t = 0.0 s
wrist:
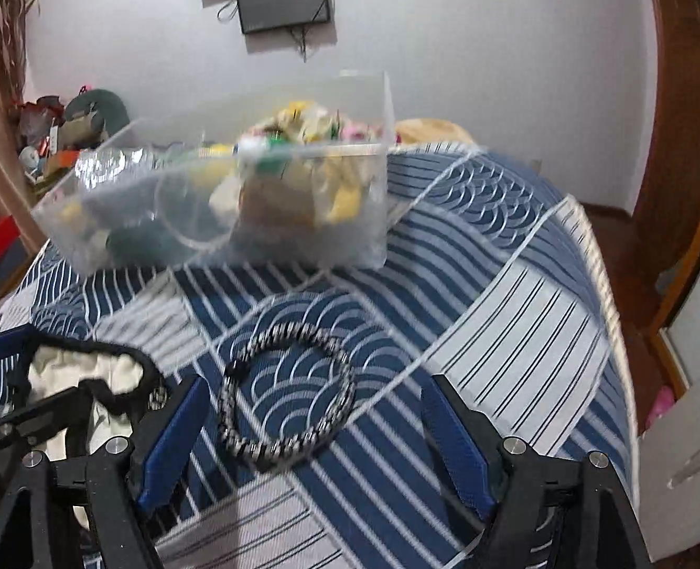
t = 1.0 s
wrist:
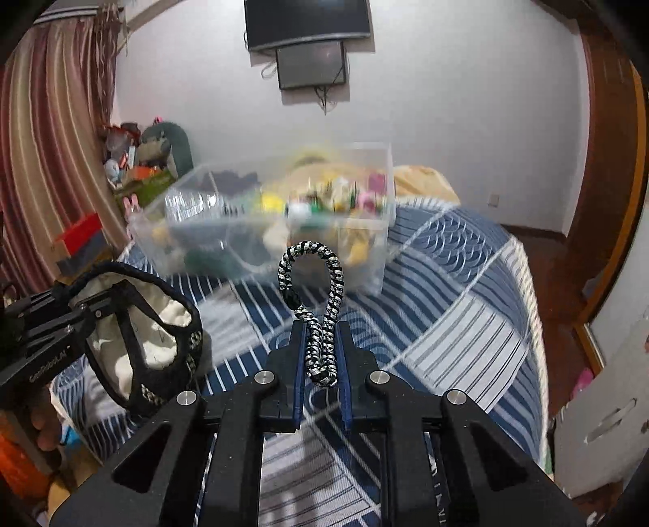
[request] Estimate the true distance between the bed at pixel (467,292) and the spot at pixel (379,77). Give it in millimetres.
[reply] 1509 mm.
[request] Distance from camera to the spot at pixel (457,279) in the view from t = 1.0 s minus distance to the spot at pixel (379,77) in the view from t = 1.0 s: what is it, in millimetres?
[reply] -939 mm.
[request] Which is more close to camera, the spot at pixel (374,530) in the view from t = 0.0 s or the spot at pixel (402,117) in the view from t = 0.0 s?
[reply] The spot at pixel (374,530) in the view from t = 0.0 s.
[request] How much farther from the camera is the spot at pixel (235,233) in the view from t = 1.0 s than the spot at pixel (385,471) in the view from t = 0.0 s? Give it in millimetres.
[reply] 75 mm.
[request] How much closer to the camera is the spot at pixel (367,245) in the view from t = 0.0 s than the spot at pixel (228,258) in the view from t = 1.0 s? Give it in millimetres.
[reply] 48 mm.
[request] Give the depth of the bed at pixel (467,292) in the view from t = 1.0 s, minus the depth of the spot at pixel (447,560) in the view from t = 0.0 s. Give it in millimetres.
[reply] 92 mm.
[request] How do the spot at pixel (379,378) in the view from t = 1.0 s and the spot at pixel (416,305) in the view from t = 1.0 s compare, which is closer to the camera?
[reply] The spot at pixel (379,378) in the view from t = 1.0 s.
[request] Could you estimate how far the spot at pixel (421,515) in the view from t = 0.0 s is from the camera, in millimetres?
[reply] 97 mm.
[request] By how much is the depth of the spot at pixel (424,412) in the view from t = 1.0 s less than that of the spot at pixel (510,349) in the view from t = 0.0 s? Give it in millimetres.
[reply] 68 mm.
